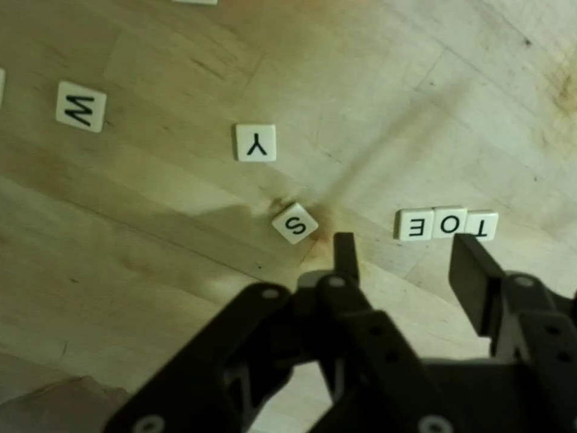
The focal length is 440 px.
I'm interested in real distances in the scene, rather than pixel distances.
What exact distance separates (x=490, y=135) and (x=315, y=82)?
0.095 meters

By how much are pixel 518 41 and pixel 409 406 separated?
191 mm

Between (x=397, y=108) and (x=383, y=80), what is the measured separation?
15mm

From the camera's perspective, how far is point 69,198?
232mm

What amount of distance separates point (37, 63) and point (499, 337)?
0.211 meters

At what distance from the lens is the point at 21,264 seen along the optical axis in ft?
0.822

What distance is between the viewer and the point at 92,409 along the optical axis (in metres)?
0.305

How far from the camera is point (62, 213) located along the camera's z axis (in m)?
0.236

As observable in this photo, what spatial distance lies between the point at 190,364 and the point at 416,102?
16.7cm

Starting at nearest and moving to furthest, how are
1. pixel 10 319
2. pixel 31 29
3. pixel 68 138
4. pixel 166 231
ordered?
1. pixel 31 29
2. pixel 68 138
3. pixel 166 231
4. pixel 10 319

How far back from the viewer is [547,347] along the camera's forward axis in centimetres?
8.7

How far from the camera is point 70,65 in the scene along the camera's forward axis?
201 mm

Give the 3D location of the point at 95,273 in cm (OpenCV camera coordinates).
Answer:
(-10.7, 3.2, 25.5)

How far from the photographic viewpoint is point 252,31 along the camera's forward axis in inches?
7.66

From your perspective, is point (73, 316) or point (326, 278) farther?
point (73, 316)

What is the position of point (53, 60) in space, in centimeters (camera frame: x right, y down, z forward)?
(-10.1, -6.7, 19.9)

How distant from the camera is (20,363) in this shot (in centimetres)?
28.6

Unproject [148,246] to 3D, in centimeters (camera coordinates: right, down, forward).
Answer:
(-7.6, 1.7, 24.7)

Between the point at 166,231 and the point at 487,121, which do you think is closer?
the point at 487,121

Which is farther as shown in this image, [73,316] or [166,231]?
[73,316]

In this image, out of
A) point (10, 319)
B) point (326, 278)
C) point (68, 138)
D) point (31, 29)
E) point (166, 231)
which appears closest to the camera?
point (326, 278)

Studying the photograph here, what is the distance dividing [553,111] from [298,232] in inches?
5.74

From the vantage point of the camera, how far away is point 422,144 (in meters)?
0.222
